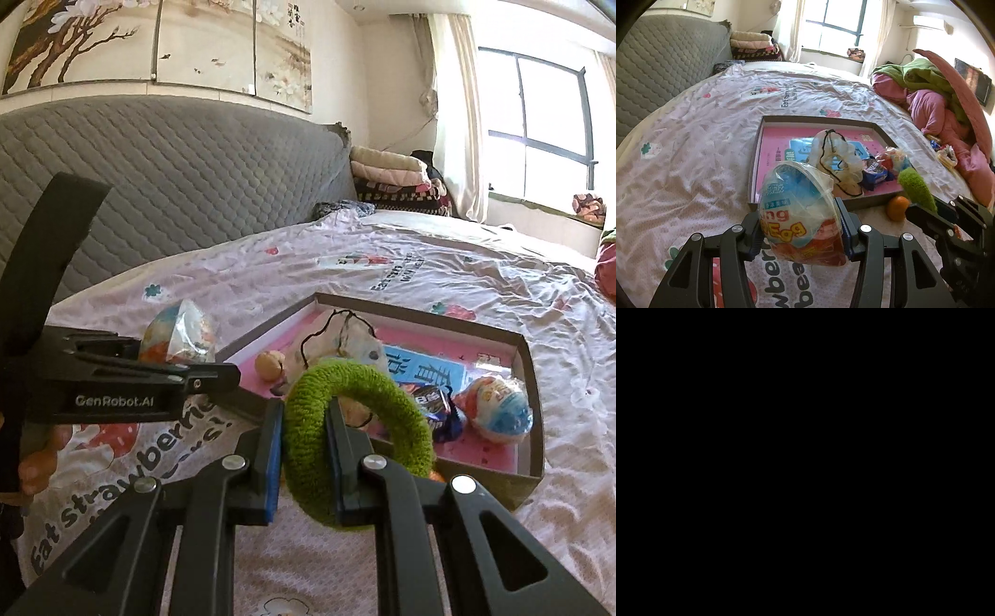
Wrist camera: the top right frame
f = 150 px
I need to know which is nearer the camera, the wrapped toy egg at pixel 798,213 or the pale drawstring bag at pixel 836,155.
wrapped toy egg
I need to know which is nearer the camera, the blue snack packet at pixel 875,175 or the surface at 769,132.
blue snack packet at pixel 875,175
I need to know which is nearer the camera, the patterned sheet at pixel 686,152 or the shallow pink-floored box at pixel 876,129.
patterned sheet
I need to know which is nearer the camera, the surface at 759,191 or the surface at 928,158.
surface at 759,191
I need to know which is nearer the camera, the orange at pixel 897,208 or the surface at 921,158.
orange at pixel 897,208
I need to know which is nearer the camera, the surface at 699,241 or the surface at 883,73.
surface at 699,241
